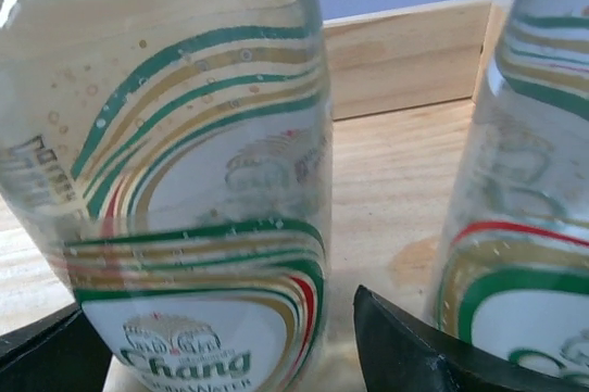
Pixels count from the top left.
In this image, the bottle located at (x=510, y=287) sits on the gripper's right.
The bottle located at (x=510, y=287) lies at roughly 3.1 inches from the camera.
